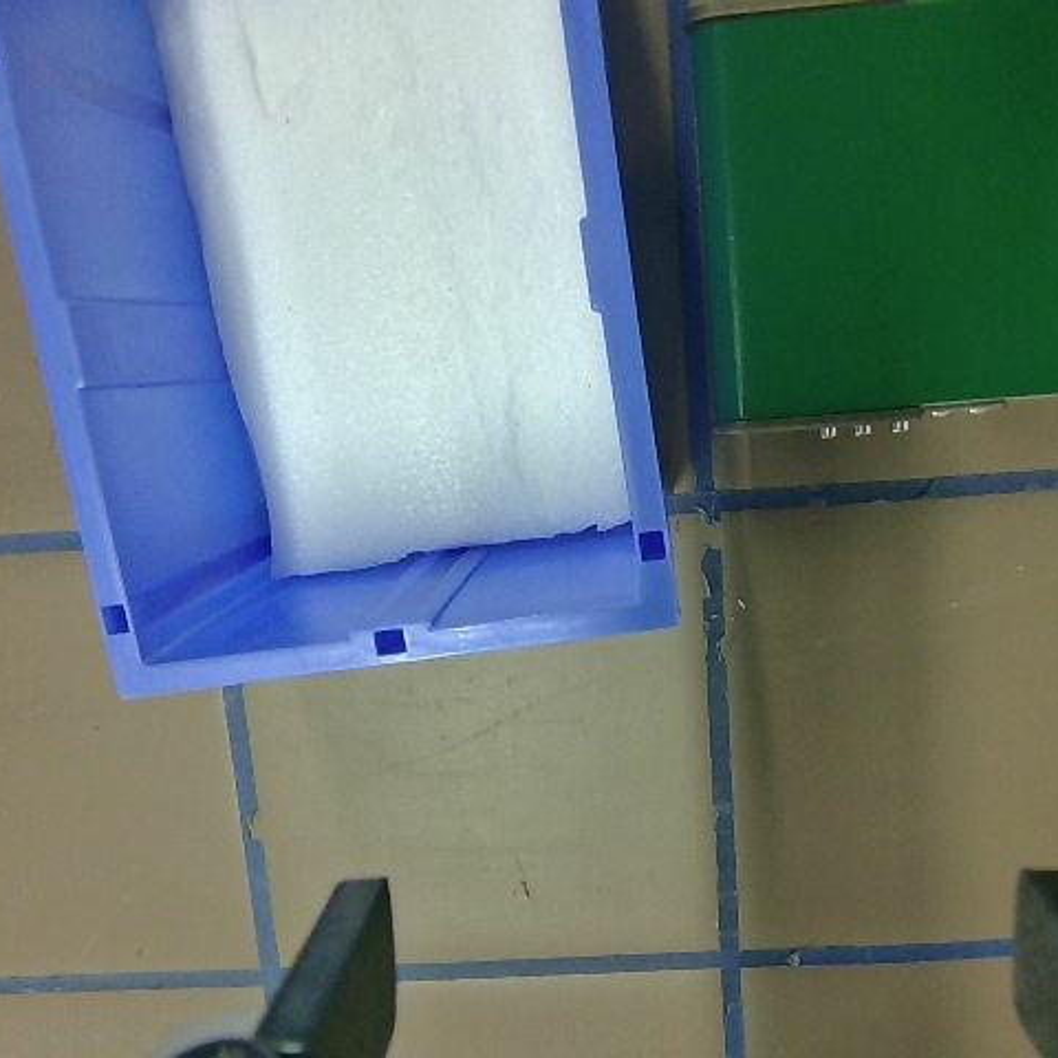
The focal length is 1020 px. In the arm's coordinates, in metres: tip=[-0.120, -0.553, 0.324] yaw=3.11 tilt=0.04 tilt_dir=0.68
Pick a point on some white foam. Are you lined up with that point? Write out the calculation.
White foam: pixel (382, 166)
Where the gripper would land: (672, 623)
Offset right in the picture ~ -0.117 m
Offset up in the picture ~ 0.175 m
Picture right, in the arm's axes = (cos(yaw), sin(yaw)) = (cos(3.11), sin(3.11)) = (-1.000, 0.032)
Picture up, in the arm's axes = (-sin(yaw), cos(yaw)) = (-0.032, -1.000)
Move = offset right * picture right + offset up * picture up = -0.117 * (-1.000, 0.032) + 0.175 * (-0.032, -1.000) = (0.111, -0.179) m
Target = tip + move = (-0.120, -0.553) + (0.111, -0.179) = (-0.009, -0.732) m
Length of the move = sqrt(0.111**2 + (-0.179)**2) = 0.211 m
Lined up (within 0.02 m)? 0.211 >= 0.02, so no
